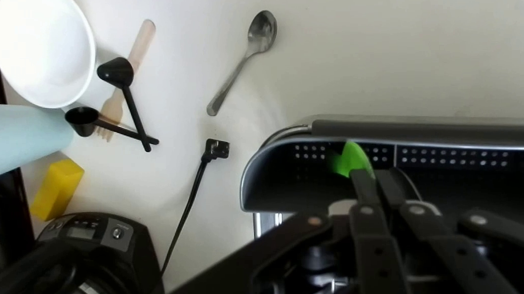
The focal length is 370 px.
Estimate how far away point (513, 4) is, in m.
0.324
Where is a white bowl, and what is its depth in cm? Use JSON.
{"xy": [43, 38], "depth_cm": 44.7}
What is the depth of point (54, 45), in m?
0.449
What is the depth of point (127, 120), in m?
0.454
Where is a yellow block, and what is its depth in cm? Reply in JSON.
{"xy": [64, 175], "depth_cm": 47.1}
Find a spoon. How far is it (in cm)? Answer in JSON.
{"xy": [262, 33], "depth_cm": 37.8}
